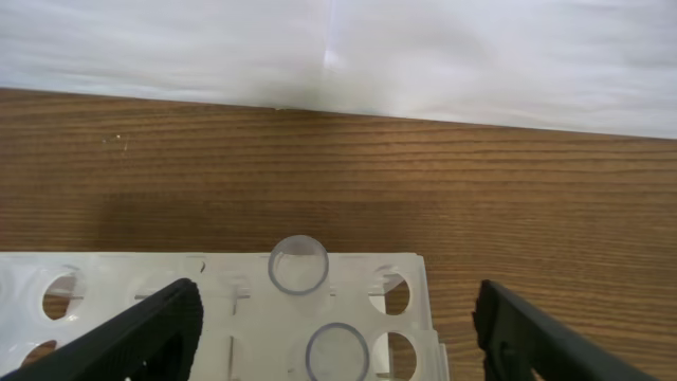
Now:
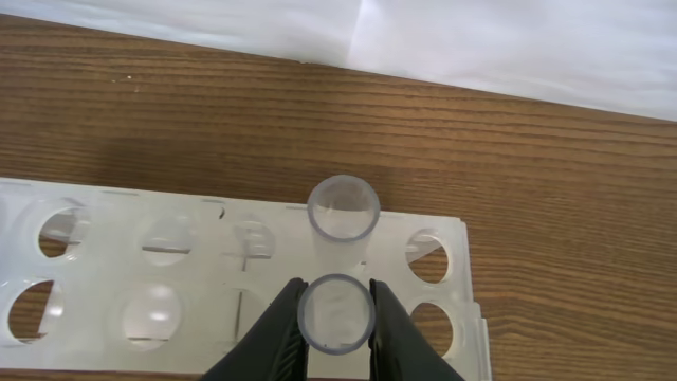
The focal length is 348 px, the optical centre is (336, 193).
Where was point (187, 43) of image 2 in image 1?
[171, 100]
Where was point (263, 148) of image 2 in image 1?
[245, 193]
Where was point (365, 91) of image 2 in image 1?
[338, 131]
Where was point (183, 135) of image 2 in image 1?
[170, 187]
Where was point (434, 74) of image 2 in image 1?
[402, 111]
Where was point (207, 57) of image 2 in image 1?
[190, 111]
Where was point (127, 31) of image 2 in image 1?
[116, 93]
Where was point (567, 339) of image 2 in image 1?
hidden
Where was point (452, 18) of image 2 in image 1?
[409, 63]
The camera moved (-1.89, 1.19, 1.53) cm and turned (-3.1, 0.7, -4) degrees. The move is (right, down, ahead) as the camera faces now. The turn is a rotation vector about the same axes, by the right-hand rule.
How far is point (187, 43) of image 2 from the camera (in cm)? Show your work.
In image 1: (171, 100)
Lens distortion: small
With the camera's turn undone = (171, 100) rotated by (3.1, -0.7, 4) degrees = (171, 67)
Disparity in y = 67 − 43 = 24 px
Pixels from centre = 67 − 193 = -126 px
Depth = (focal length × move down − pixels from centre × move ahead) / disparity = (348 × 1.19 − (-126) × 1.53) / 24 = (414.12 − (-192.78)) / 24 = 606.9 / 24 = 25.3 cm
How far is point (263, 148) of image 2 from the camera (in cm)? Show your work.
In image 1: (245, 193)
Lens distortion: small
With the camera's turn undone = (245, 193) rotated by (3.1, -0.7, 4) degrees = (241, 168)
Disparity in x = 241 − 263 = -22 px
Pixels from centre = 241 − 336 = -95 px
Depth = (focal length × move right − pixels from centre × move ahead) / disparity = (348 × (-1.89) − (-95) × 1.53) / (-22) = (-657.72 − (-145.35)) / (-22) = -512.37 / (-22) = 23.3 cm
